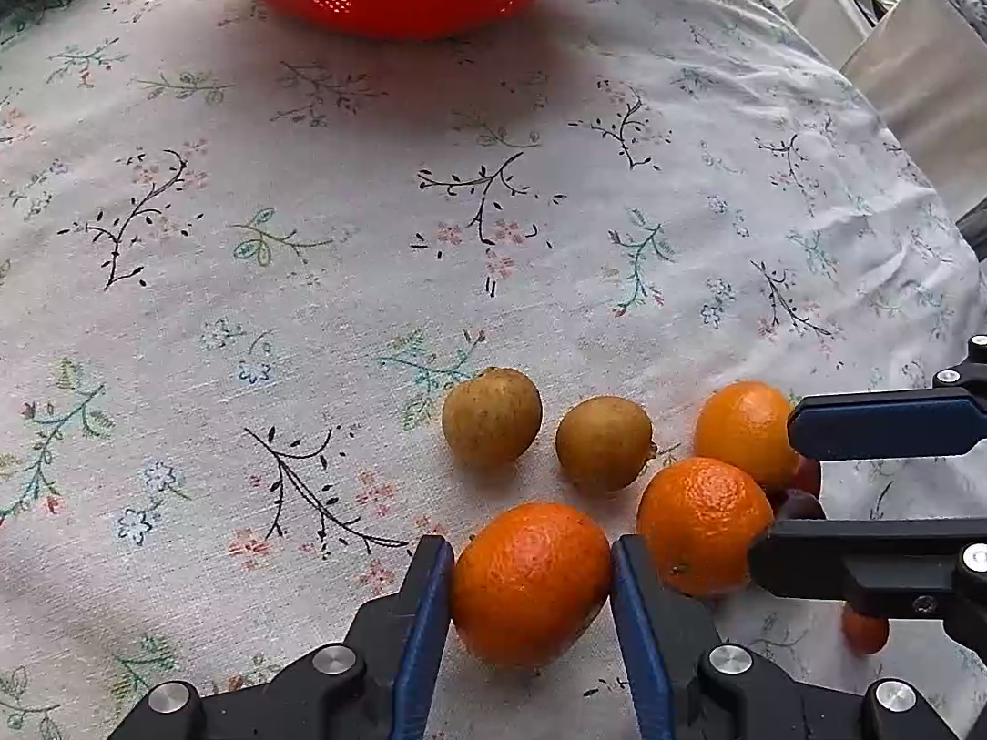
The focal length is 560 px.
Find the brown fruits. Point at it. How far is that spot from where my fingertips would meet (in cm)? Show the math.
Where the fingertips would meet: at (529, 556), depth ≈ 13.1 cm
Brown fruits: at (492, 416), depth ≈ 13.8 cm
Forward = object depth - fingertip depth = 13.8 - 13.1 = 0.7 cm
Right of the fingertips ≈ -0.9 cm
Down from the fingertips ≈ -3.3 cm
Total distance = sqrt(forward^2 + right^2 + down^2) = sqrt(0.7^2 + (-0.9)^2 + (-3.3)^2) = 3.5 cm
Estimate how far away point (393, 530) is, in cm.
14.1
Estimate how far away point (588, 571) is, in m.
0.112
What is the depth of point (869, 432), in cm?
13.3
